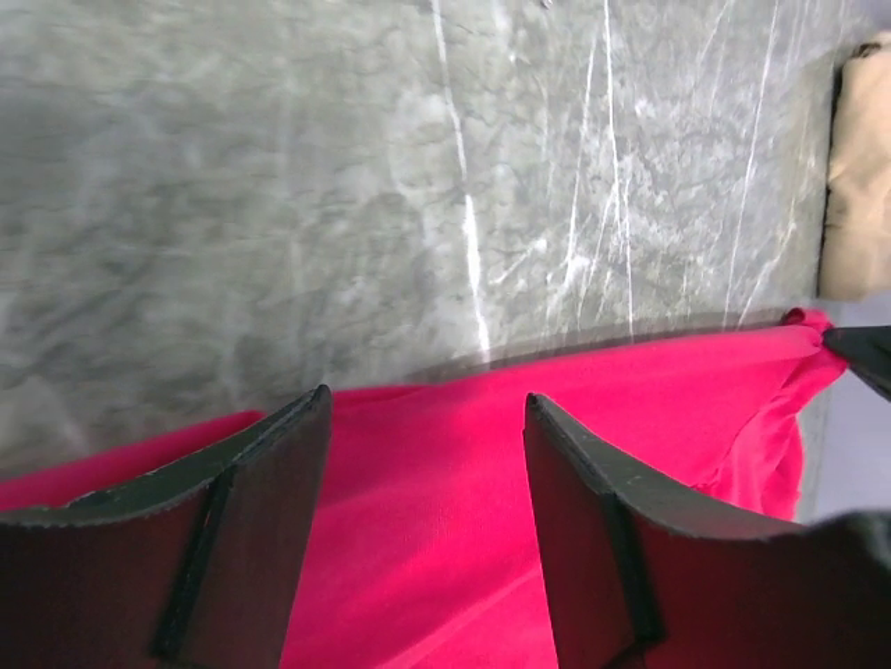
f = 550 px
Determine whether the red cloth near (422,577) is within 10 centimeters of the end-effector fingertips. Yes or no? Yes
